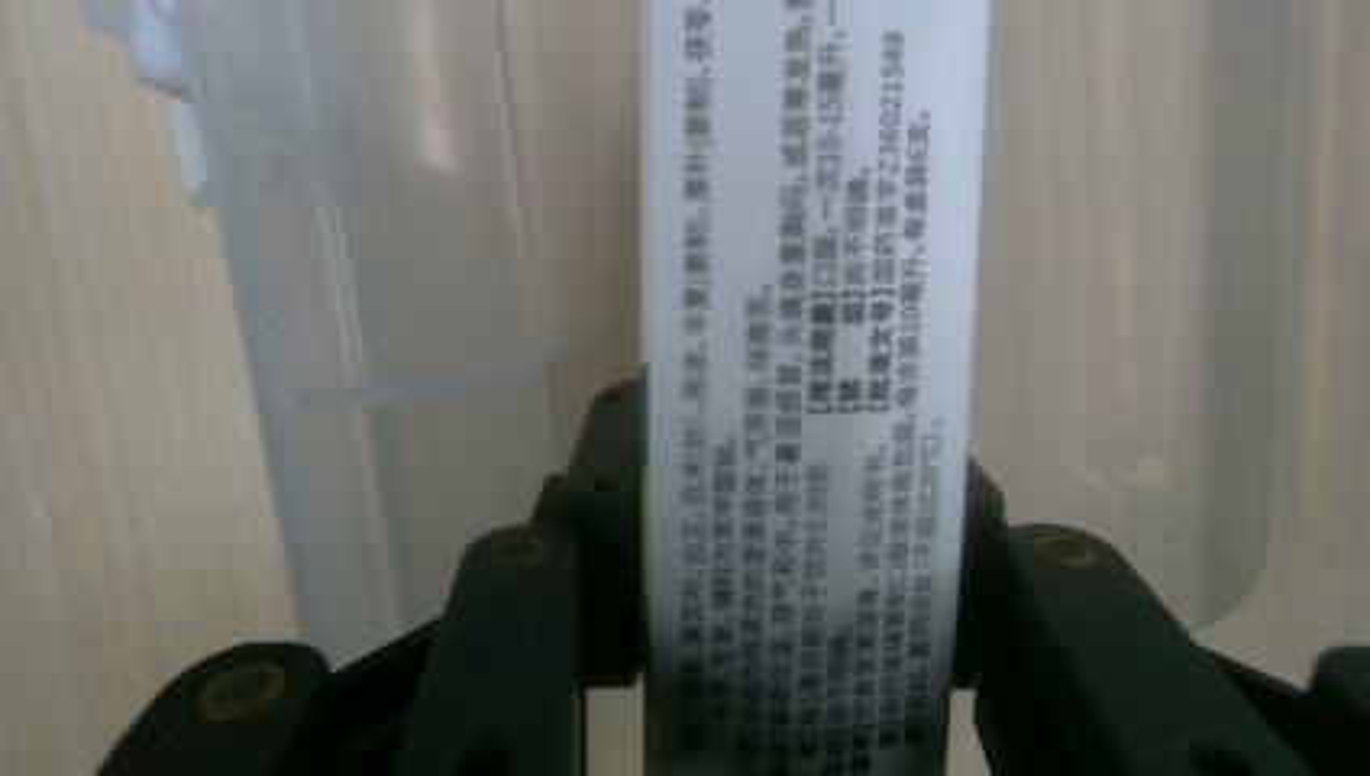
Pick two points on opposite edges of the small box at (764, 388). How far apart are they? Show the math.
Real span: about 3.0 cm
Edge pixels: (647, 388), (970, 388)
Apparent span = 970 - 647 = 323 px
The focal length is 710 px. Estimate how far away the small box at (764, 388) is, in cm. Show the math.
Depth = focal length * real span / apparent span = 710 * 3.0 / 323 = 6.6 cm
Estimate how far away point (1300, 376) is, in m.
0.18
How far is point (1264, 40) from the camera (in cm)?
16.3
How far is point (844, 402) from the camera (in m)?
0.06
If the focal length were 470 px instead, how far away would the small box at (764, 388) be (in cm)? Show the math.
Depth = focal length * real span / apparent span = 470 * 3.0 / 323 = 4.4 cm
